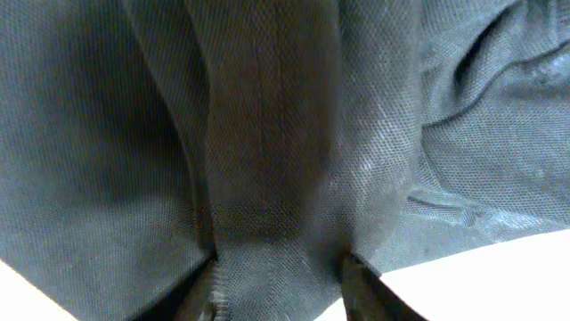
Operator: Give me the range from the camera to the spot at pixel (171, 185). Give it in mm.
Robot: 90 mm
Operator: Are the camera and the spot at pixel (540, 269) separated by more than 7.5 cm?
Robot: yep
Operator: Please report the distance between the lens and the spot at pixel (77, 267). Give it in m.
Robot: 0.092 m
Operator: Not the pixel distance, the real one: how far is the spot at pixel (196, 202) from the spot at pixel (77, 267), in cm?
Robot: 4.4 cm
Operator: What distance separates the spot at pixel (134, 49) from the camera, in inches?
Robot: 3.0 in
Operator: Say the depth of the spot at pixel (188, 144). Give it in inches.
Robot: 3.3 in
